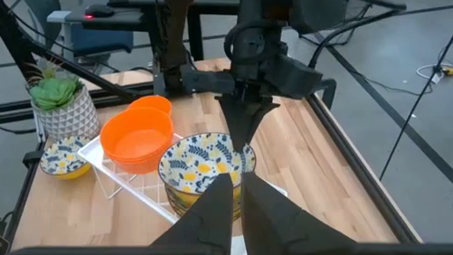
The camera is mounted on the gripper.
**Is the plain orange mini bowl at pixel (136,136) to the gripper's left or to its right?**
I'd say left.

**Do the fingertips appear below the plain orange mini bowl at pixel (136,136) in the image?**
Yes.

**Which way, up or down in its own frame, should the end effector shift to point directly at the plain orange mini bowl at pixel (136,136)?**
You'd move down.

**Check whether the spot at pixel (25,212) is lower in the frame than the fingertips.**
Yes.

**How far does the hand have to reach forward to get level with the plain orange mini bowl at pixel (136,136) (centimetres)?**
Roughly 39.3 centimetres.

